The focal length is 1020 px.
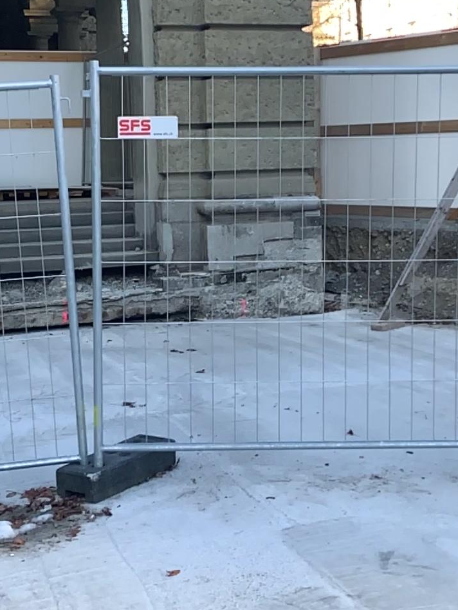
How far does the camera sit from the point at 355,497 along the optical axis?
4.67 meters

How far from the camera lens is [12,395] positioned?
16.3 feet

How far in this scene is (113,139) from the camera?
475 cm

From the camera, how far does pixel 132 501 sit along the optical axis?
15.6ft

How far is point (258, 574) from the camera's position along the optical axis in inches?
152
